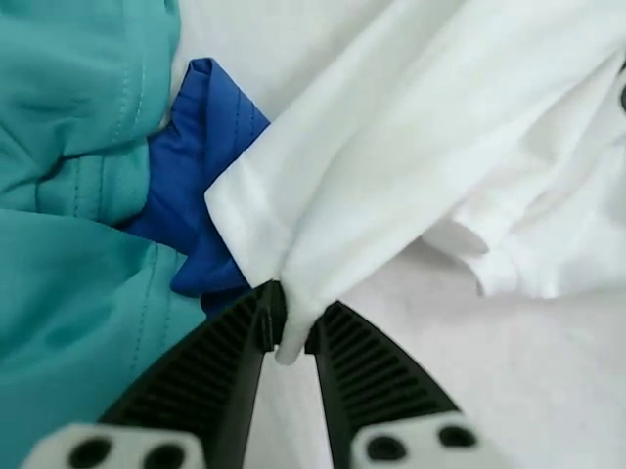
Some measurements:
I'm checking: the white shirt located at [411, 147] further than 5 cm from the camera? -> yes
depth check: the surface at [403, 57] vs the surface at [180, 164], which is farther
Use a full sentence. -> From the camera's viewpoint, the farther of the surface at [403, 57] and the surface at [180, 164] is the surface at [180, 164].
What's the distance from my viewpoint to the teal shirt located at [68, 147]? Use a full sentence. -> The teal shirt located at [68, 147] is at a depth of 14.6 cm.
At what distance from the camera does the surface at [376, 66] appear? Tell me briefly. -> The surface at [376, 66] is at a depth of 14.1 cm.
Where along the depth axis is the blue shirt located at [210, 176], counting from the camera? Use a full sentence. -> The distance between the lens and the blue shirt located at [210, 176] is 15.7 cm.
